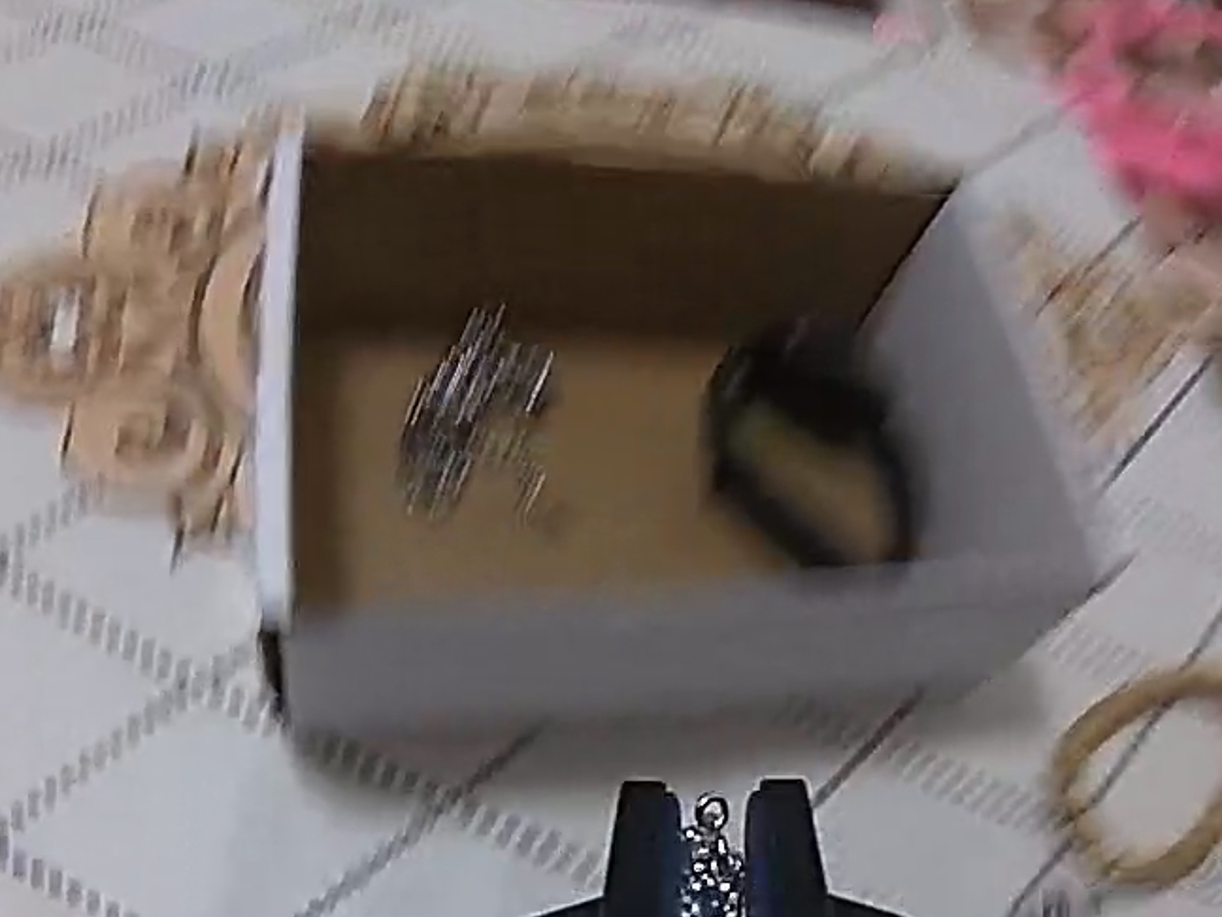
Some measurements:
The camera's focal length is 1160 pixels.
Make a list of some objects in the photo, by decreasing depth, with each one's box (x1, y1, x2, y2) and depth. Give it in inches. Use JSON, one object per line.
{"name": "black bracelet", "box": [703, 319, 918, 568], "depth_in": 12.1}
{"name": "silver metal jewelry", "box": [398, 306, 554, 517], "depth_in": 11.8}
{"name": "open cardboard box", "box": [255, 132, 1107, 730], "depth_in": 11.3}

